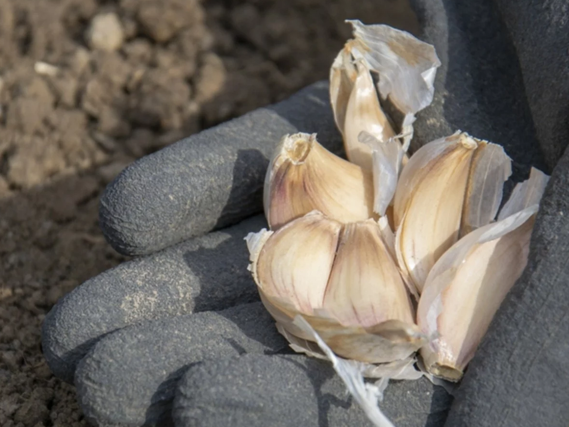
1. I'm curious how long the garlic clove near (475,282) is.
Around 3.6 cm
